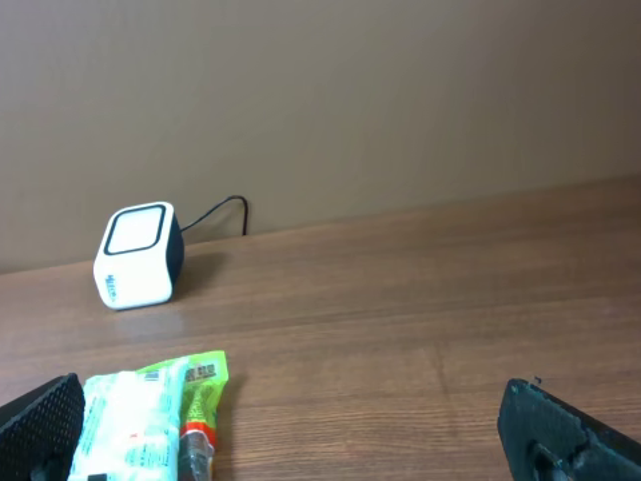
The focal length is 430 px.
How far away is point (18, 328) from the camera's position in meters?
0.51

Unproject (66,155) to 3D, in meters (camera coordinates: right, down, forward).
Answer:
(-0.361, -0.121, 0.589)

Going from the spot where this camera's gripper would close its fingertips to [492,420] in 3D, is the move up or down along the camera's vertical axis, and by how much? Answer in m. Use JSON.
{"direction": "down", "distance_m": 0.086}

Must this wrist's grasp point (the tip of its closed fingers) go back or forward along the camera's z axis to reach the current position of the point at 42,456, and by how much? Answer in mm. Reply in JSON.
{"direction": "back", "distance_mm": 17}

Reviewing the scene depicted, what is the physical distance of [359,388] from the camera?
0.34 meters

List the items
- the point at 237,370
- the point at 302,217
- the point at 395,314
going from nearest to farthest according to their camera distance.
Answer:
the point at 237,370, the point at 395,314, the point at 302,217

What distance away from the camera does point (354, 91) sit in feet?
1.82

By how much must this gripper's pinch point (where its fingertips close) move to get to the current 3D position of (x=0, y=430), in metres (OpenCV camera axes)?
(-0.044, -0.004, -0.029)

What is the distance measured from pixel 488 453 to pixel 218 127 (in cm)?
47.8

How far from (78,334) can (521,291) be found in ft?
1.53

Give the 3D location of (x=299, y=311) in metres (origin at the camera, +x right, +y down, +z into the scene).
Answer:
(-0.022, 0.073, 0.446)

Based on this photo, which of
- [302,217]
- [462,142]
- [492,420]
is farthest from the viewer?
[302,217]

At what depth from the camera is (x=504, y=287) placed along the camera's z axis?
429 mm

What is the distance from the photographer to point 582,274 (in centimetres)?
42.7

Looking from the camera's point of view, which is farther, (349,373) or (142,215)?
(142,215)

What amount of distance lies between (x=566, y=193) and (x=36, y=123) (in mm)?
722

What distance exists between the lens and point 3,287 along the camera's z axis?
61.8 centimetres

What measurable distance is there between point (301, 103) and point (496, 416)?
42.0cm

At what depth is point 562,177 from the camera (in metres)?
0.61

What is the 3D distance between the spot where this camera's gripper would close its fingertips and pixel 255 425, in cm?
25.4

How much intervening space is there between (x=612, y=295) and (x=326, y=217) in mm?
353

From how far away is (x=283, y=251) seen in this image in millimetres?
571

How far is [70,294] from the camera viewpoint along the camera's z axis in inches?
22.05

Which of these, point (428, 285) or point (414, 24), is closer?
point (428, 285)

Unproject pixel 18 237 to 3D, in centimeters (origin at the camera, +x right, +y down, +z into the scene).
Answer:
(-47.5, -0.5, 64.5)

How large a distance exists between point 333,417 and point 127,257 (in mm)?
309

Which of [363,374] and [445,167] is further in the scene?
[445,167]
